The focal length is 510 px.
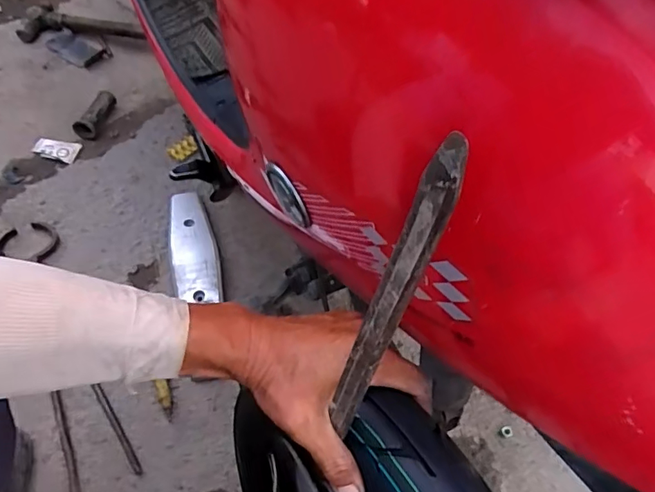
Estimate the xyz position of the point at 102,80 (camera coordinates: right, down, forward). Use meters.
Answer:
(-0.492, -0.362, 1.121)

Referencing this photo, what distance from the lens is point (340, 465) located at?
13.03 inches

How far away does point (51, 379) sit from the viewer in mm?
316

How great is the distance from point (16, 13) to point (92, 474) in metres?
1.097

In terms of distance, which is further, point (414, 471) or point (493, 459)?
point (493, 459)

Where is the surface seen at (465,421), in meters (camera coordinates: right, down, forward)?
(0.204, 0.259, 0.756)

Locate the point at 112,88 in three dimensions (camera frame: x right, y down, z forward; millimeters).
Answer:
(-467, -342, 1114)

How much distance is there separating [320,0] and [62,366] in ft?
1.063

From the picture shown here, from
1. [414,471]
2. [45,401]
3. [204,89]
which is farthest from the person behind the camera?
[45,401]

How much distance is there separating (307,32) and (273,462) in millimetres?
395

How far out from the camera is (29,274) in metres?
0.311

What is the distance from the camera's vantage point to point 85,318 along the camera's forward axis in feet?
1.008

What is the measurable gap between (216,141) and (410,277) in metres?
0.453

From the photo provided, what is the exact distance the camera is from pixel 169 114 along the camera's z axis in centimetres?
108.5

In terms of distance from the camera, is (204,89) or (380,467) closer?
(380,467)

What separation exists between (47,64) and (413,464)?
116.9 centimetres

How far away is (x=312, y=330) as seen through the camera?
0.365 meters

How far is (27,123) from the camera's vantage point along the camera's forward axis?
1010 millimetres

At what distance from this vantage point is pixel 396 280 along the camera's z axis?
0.251 meters

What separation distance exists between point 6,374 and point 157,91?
0.951 metres

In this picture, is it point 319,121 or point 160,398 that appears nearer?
point 319,121

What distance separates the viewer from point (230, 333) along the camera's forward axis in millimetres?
345

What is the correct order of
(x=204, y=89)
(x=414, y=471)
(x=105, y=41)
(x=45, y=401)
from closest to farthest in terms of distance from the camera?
(x=414, y=471) → (x=204, y=89) → (x=45, y=401) → (x=105, y=41)
